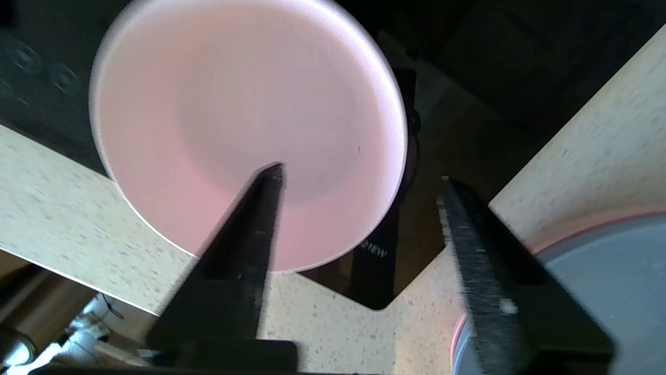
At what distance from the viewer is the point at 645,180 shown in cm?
19.8

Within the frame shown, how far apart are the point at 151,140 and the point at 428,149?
13.8 cm

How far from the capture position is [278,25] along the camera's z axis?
0.502 feet

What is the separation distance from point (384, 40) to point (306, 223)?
9.6 cm

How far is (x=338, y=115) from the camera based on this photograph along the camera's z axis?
0.175 m

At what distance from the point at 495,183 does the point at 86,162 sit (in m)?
0.232

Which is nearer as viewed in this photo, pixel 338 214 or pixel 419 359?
pixel 338 214

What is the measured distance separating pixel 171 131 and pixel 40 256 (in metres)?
0.153

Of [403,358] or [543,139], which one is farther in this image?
[403,358]

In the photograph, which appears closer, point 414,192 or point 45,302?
point 414,192

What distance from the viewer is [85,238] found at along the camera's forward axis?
22.2 centimetres

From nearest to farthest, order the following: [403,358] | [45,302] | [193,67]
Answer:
[193,67], [403,358], [45,302]

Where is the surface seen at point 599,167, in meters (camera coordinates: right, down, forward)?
(0.148, -0.011, 0.194)

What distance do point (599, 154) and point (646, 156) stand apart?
26mm

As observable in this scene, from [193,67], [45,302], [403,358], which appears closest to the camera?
[193,67]

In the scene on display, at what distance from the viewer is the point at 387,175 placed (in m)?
0.147

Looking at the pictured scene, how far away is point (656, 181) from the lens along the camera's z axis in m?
0.199

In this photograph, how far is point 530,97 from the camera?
0.175 m

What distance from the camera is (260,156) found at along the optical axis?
18.7 centimetres

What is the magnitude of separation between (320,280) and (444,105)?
131 millimetres

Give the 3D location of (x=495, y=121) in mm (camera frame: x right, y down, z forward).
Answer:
(83, -34, 181)

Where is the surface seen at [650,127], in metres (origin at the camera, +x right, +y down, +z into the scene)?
(0.167, -0.032, 0.186)

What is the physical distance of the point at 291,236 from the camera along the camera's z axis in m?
0.175
